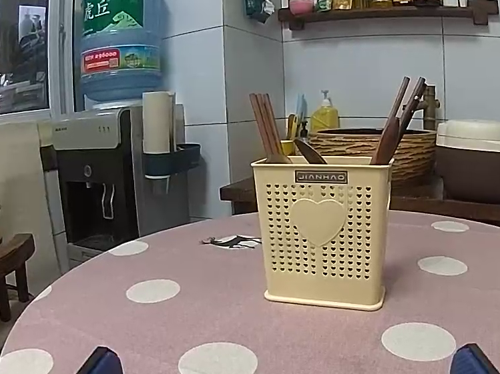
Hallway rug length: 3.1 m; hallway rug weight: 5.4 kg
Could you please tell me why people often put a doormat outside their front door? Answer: People often use a doormat so that shoes can be wiped clean before anyone steps inside.
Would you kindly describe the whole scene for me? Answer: This looks like a kitchen or dining area with a round table covered in a pink cloth with white spots. A cream holder with a heart on its front stands on the table with wooden utensils in it. Behind it are a water dispenser, a tiled wall, a woven basket and a yellow pump bottle.
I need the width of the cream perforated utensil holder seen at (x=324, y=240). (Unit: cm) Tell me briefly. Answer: That'd be about 13.1 cm.
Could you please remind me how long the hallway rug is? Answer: The hallway rug is 3.1 m long.
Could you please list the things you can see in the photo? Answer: I can see a utensil holder with wooden utensils, a spotted tablecloth, a water dispenser with a large bottle, a paper roll, a yellow pump bottle, a woven basket, a brown and white container and a wall shelf.
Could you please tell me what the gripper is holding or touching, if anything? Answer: The gripper doesn't appear to be holding or touching anything.
